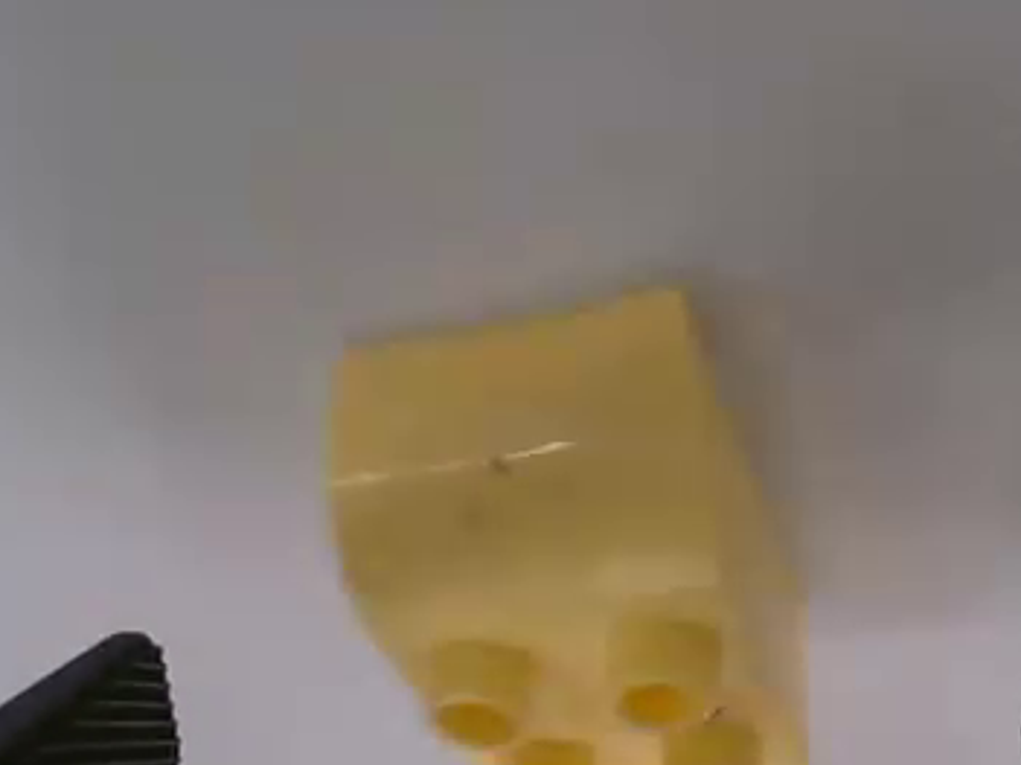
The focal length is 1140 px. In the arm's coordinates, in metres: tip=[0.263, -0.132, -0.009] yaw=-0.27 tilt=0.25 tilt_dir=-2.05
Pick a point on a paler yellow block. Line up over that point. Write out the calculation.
Paler yellow block: pixel (545, 530)
Where the gripper would land: (606, 690)
Offset right in the image ≈ -0.004 m
Offset up in the image ≈ 0.015 m
Image right, in the arm's axes = (cos(yaw), sin(yaw)) = (cos(-0.27), sin(-0.27)) = (0.964, -0.267)
Image up, in the arm's axes = (-sin(yaw), cos(yaw)) = (0.267, 0.964)
Move = offset right · image right + offset up · image up = -0.004 · (0.964, -0.267) + 0.015 · (0.267, 0.964) = (0.000, 0.016) m
New position = tip + move = (0.263, -0.132) + (0.000, 0.016) = (0.263, -0.116) m
Distance to move = √(0.000² + 0.016²) = 0.016 m
Lined up before the move (within 0.02 m)? 0.016 < 0.02, so yes
